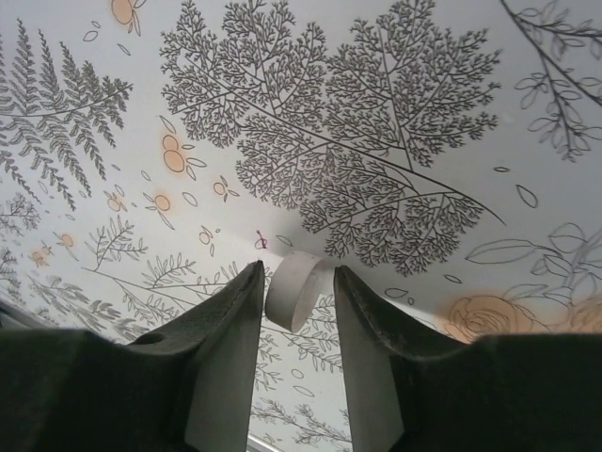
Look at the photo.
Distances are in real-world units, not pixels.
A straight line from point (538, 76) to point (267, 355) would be 16.2cm long.
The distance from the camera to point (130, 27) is 14.3cm.
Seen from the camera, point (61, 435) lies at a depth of 3.3cm.
